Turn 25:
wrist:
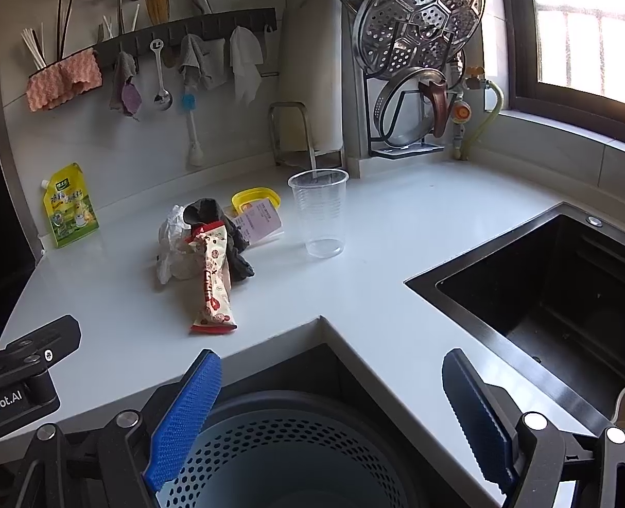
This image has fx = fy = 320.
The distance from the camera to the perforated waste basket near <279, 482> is 36.8 cm.
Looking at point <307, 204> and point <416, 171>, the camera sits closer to point <307, 204>.
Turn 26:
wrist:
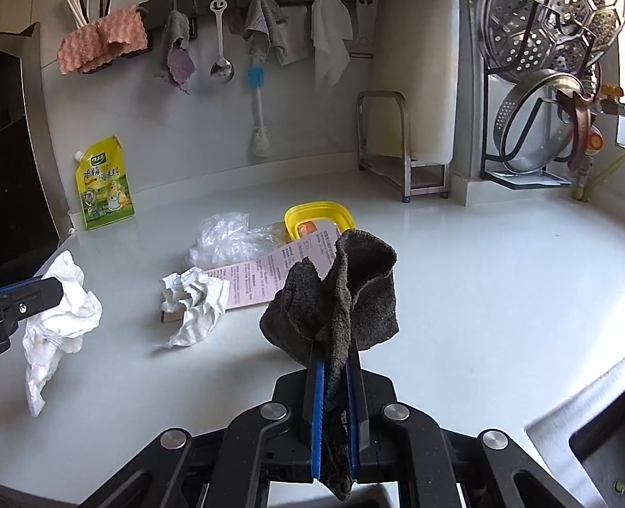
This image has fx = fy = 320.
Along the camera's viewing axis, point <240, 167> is 62.2 cm out.
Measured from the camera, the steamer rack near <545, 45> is 27.8 cm away.
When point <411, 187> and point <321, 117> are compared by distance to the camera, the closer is point <411, 187>.
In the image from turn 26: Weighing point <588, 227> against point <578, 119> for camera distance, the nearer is point <578, 119>.
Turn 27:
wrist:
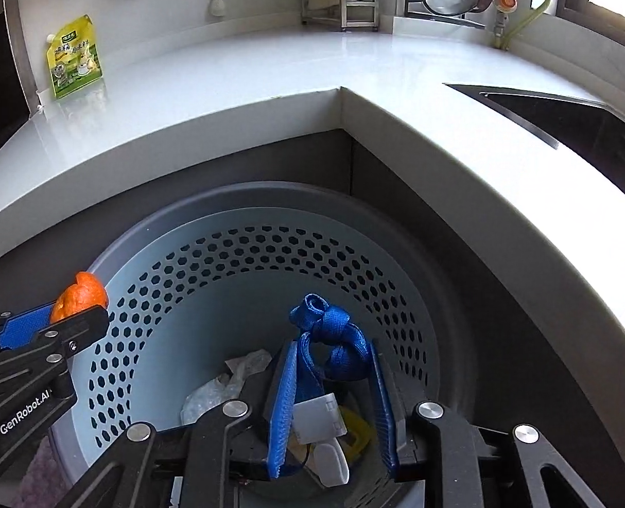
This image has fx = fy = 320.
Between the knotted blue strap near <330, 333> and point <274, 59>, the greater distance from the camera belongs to point <274, 59>.
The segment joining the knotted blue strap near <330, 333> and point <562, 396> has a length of 11.9 cm.
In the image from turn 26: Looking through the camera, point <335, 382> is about 9.3 cm away.
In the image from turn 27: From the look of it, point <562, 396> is 10.4 cm from the camera.
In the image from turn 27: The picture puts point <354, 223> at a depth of 22.4 cm.
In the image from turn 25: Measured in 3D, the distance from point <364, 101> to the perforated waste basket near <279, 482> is 68.5 cm.
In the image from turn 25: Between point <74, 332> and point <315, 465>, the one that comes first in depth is point <74, 332>.
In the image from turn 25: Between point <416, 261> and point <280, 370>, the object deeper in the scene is point <416, 261>.
